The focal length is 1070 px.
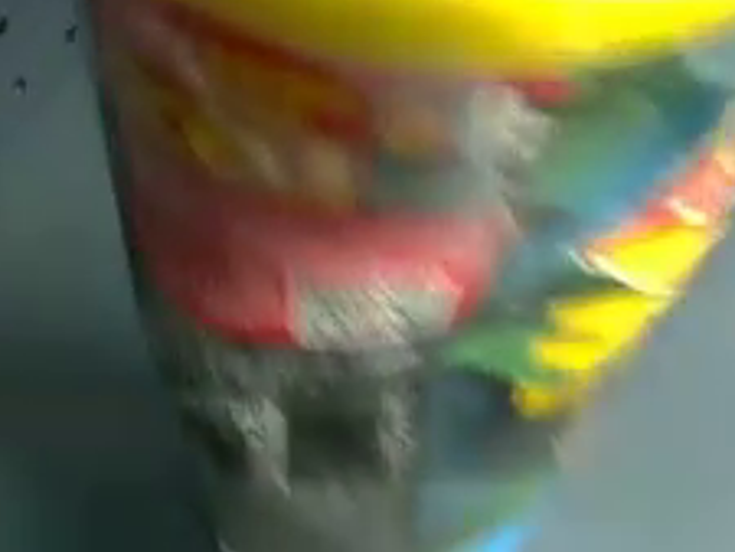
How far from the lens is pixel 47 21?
312 millimetres

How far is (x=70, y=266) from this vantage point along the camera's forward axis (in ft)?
0.96

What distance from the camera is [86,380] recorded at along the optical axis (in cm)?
27.3

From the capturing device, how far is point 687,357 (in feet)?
0.92

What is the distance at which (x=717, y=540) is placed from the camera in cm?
25.6

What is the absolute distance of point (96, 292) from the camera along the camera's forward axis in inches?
11.33

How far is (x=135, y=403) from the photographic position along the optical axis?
0.27 meters

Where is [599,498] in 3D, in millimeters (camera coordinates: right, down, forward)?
(55, 53, 261)

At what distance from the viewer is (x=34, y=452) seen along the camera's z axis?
0.26 meters

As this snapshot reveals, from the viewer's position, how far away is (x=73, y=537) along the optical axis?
25.1 centimetres
